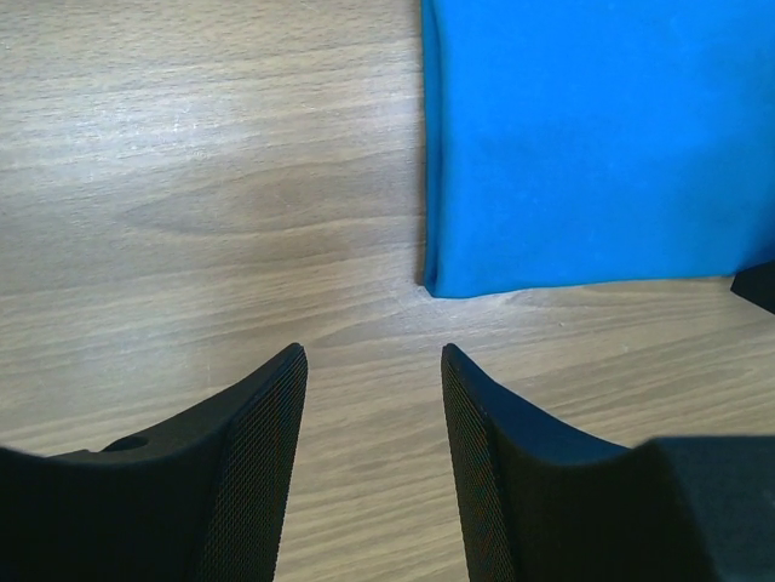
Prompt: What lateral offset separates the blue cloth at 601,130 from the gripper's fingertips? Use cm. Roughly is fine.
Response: 10 right

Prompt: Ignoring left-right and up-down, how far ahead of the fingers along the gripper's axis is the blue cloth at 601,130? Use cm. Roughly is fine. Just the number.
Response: 12

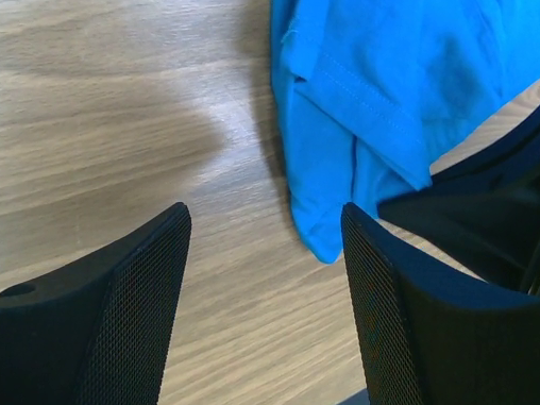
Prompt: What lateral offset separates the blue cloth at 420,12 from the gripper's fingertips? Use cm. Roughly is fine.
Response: 7 right

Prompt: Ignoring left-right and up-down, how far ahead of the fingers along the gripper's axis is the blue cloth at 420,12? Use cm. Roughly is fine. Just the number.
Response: 10

